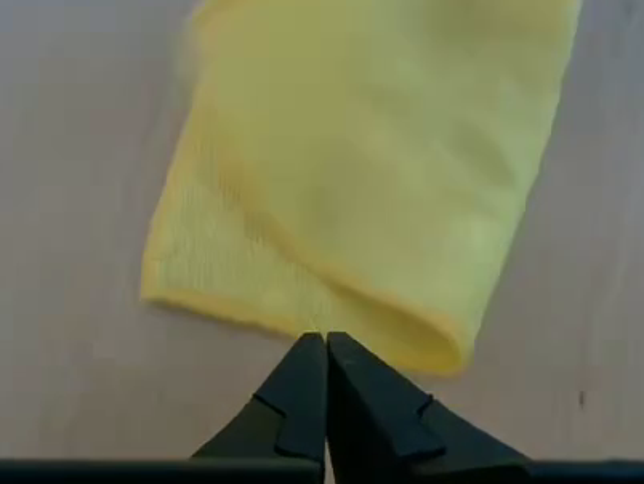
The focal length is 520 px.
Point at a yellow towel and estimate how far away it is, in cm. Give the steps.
Position in the image: (377, 84)
Endpoints: (189, 115), (530, 182)
Span in pixels = √((530 - 189)² + (182 - 115)²) = 348 px
Physical span ≈ 14.5 cm
Distance = focal length · physical span / span in pixels = 520 · 14.5 / 348 = 21.7 cm
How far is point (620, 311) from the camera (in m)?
0.217
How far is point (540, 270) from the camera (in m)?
0.215
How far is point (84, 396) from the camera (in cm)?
17.2
